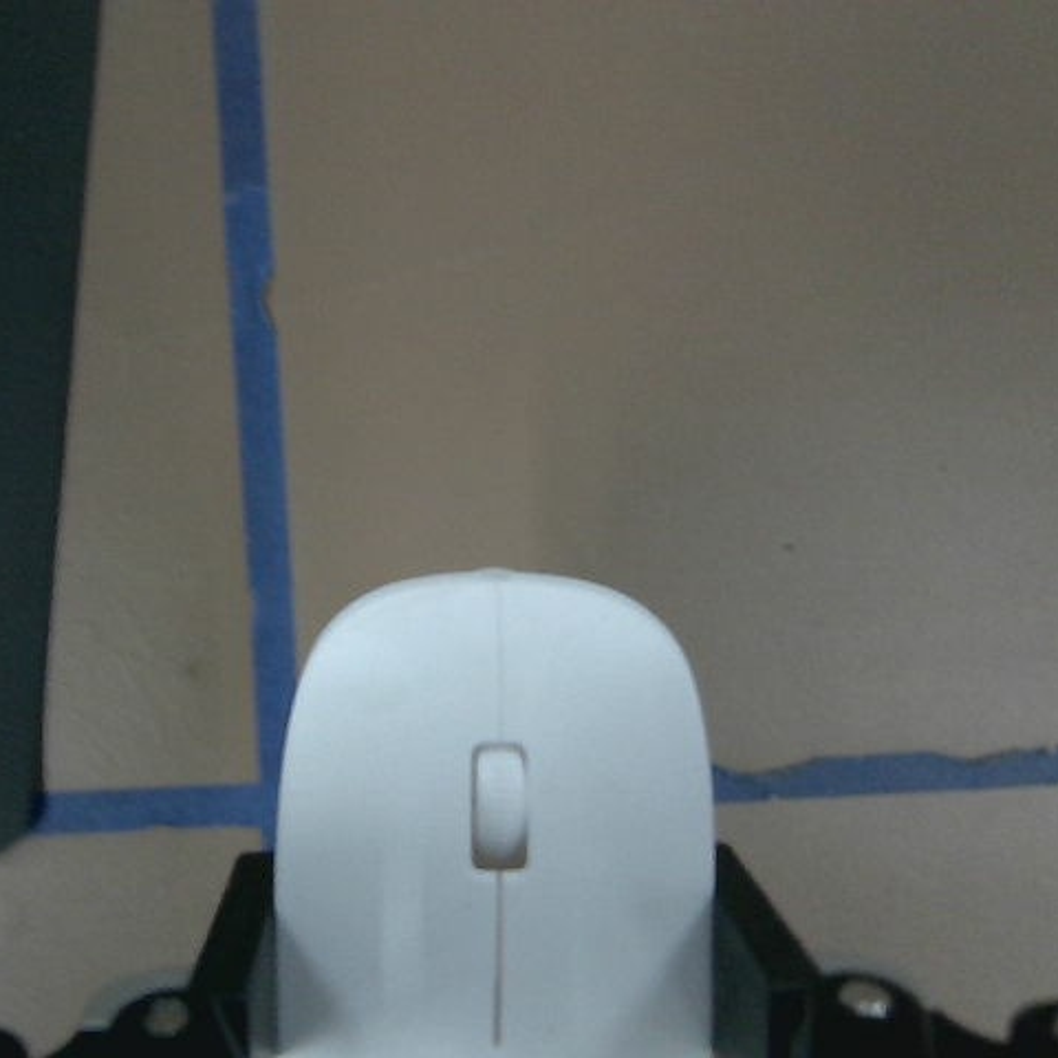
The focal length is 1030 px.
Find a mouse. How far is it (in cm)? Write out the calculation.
Position in the image: (497, 843)
Endpoints: (278, 813), (710, 813)
Apparent size = 710 - 278 = 432 px
True size ~ 5.6 cm
Depth = focal length * true size / apparent size = 1030 * 5.6 / 432 = 13.4 cm
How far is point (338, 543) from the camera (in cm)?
23.2
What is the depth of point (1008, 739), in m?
0.245
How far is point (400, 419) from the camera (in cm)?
23.0
